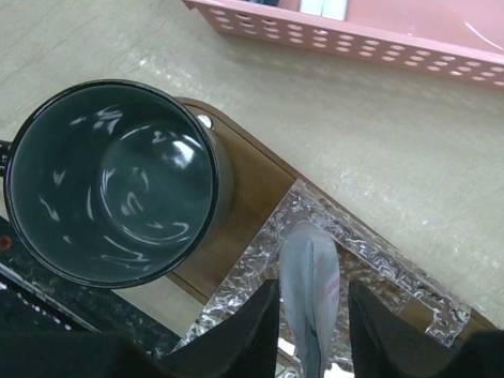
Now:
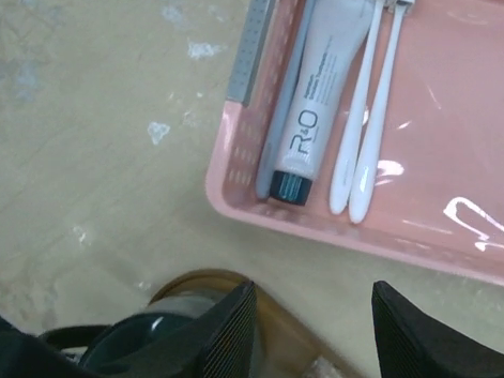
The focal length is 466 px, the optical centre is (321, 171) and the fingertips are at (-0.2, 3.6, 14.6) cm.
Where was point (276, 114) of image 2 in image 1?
out of view
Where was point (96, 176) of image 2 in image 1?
[37, 13]
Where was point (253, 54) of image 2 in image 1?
out of view
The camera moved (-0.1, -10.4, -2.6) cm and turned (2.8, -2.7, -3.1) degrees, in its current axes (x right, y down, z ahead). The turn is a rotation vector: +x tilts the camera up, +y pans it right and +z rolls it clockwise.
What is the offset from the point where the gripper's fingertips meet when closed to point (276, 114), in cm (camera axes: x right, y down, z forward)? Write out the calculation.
In image 1: out of view, so can't triangulate
Estimated depth ≈ 33.6 cm
Right of the camera = (x - centre x) × depth / focal length = (276 - 321) × 33.6 / 466 = -3.2 cm
Down from the camera = (y - centre y) × depth / focal length = (114 - 171) × 33.6 / 466 = -4.1 cm
Offset = (right, down, depth) - fingertips = (-3.2, -4.1, 33.6) - (-0.2, 3.6, 14.6) = (-3.0, -7.7, 19.0) cm
Between the fingers? no
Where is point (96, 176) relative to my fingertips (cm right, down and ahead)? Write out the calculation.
In image 1: (37, 13)
Lens distortion: small
Corrected for the turn = (37, 13) rotated by (-2.8, 2.7, 3.1) degrees = (78, 28)
Disparity in y = 28 - 176 = -148 px
Pixels from centre = 28 - 171 = -143 px
Depth = (focal length × move down - pixels from centre × move ahead) / disparity = (466 × (-10.4) - (-143) × (-2.6)) / (-148) = (-4846.4 - 371.8) / (-148) = -5218.2 / (-148) = 35.3 cm
Right of the camera ≈ -17.2 cm
Down from the camera ≈ 0.3 cm
Offset = (right, down, depth) - fingertips = (-17.2, 0.3, 35.3) - (-0.2, 3.6, 14.6) = (-17.0, -3.3, 20.7) cm
Between the fingers? no
